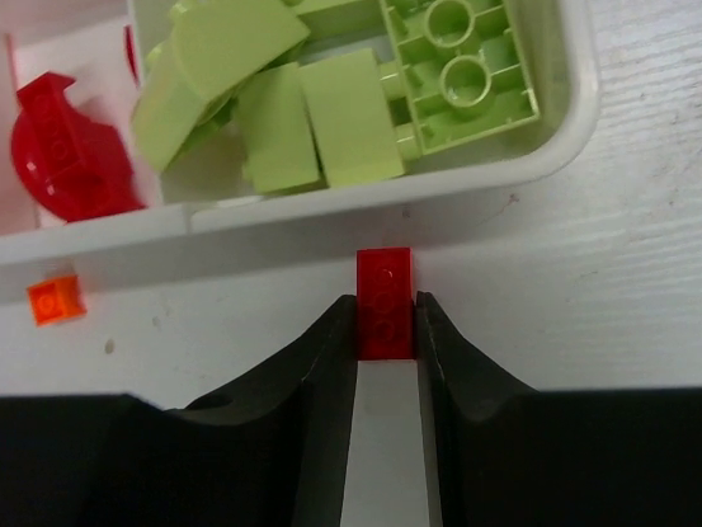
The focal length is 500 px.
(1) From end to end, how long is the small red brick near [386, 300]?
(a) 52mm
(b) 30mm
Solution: b
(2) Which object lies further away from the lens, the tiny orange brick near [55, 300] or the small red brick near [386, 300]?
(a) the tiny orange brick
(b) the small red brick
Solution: a
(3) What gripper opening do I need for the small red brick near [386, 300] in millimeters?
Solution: 15mm
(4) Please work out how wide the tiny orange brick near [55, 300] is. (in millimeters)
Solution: 18mm
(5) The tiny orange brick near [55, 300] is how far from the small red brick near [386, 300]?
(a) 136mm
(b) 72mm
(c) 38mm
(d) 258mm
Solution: a
